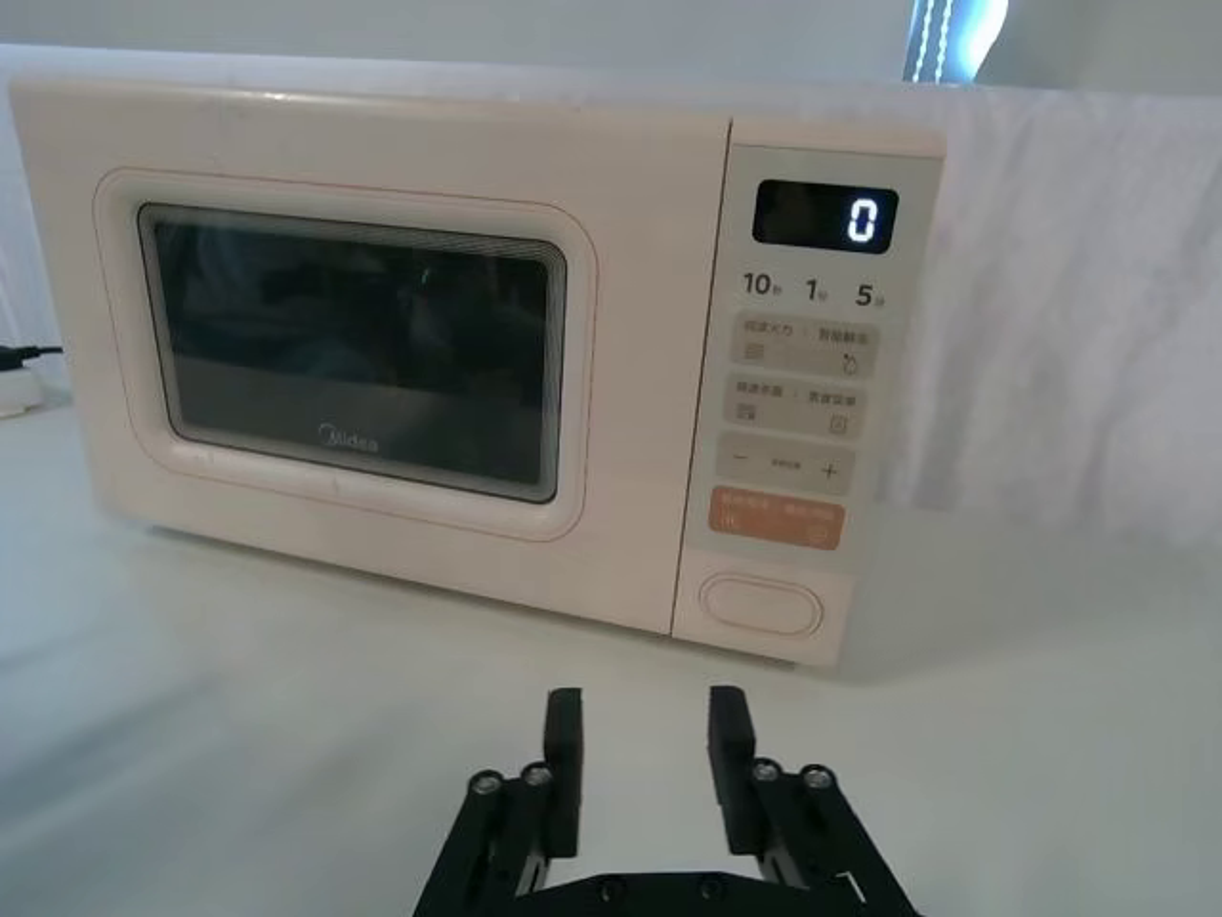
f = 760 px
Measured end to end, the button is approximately 0.058m.
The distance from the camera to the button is 0.356m.
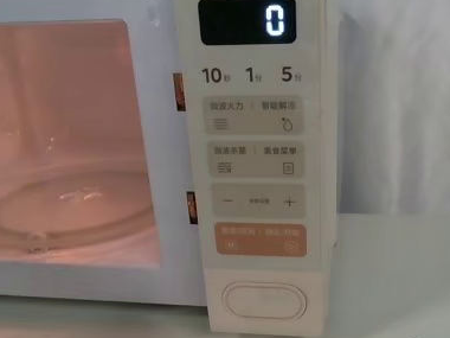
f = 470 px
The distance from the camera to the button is 0.315m.
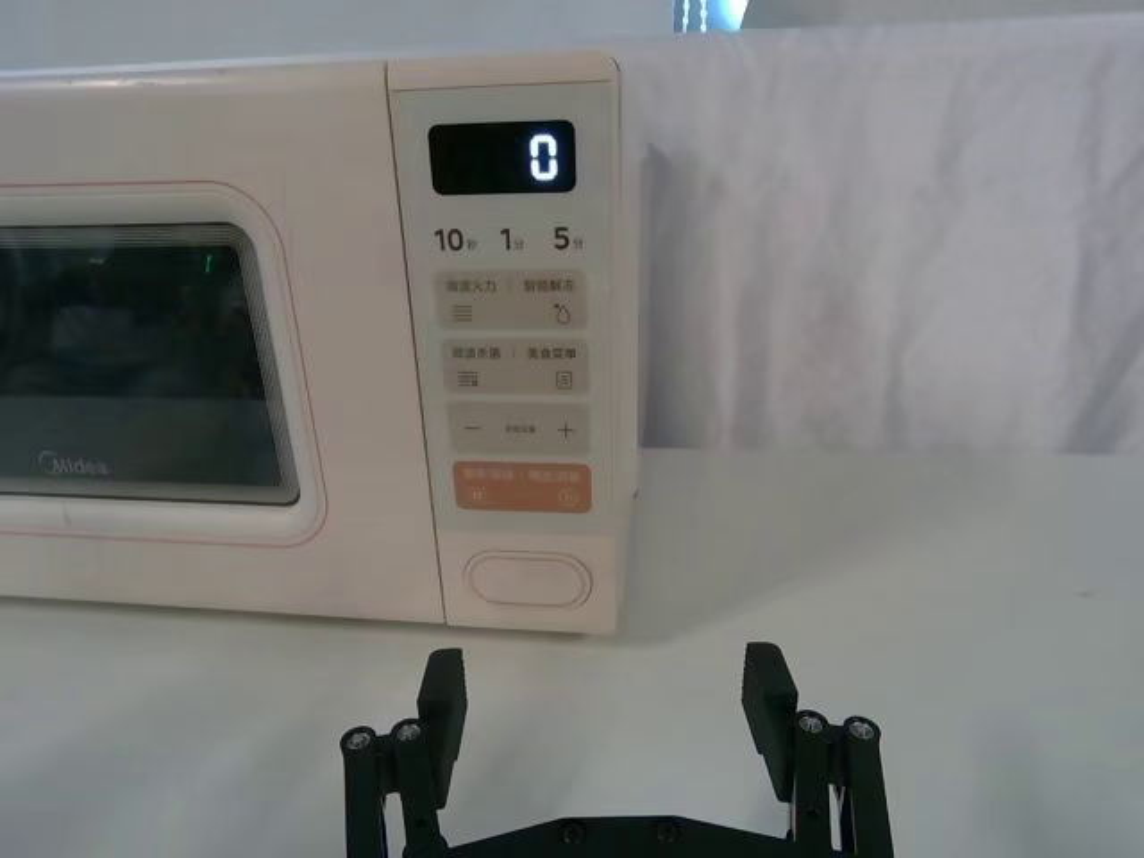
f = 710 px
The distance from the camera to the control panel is 0.276m.
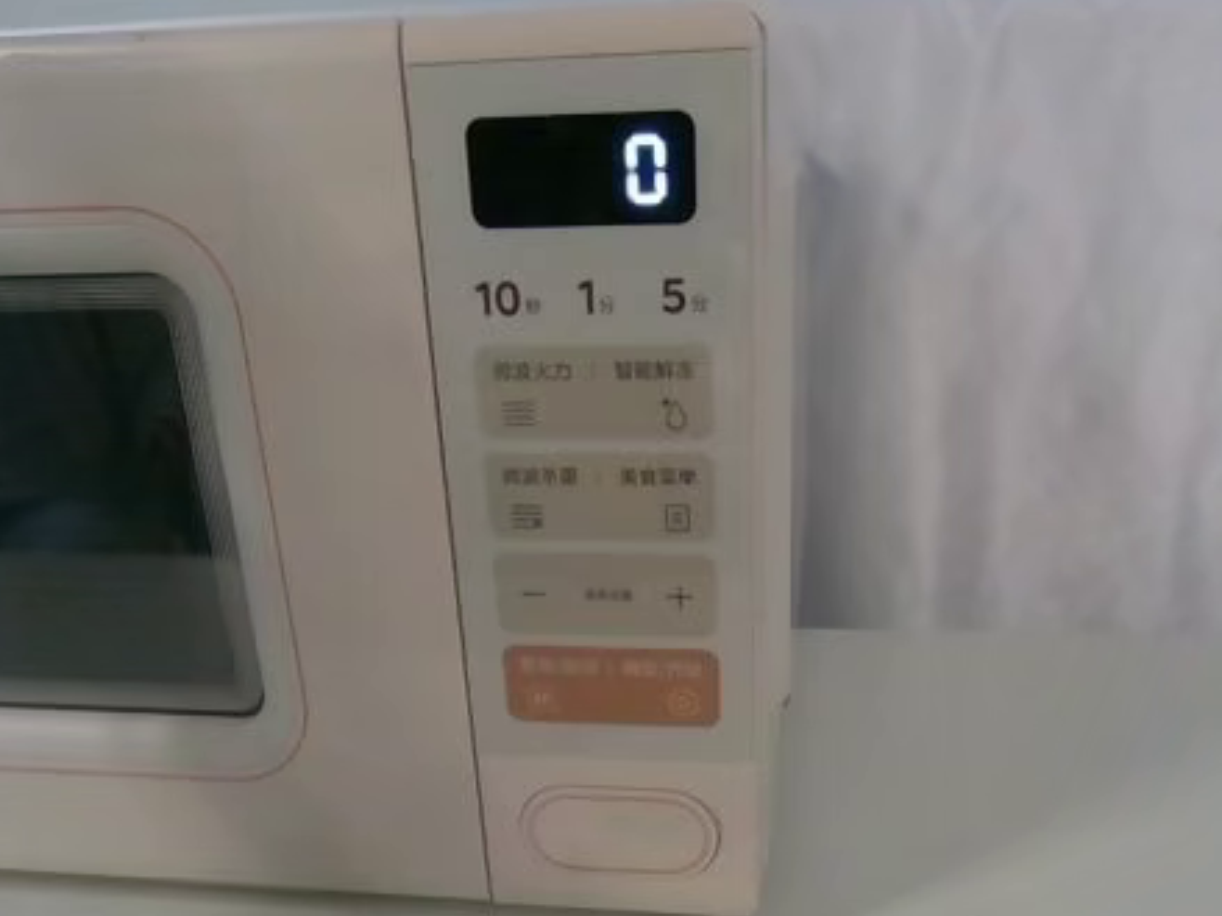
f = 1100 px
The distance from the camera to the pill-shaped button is 0.315m.
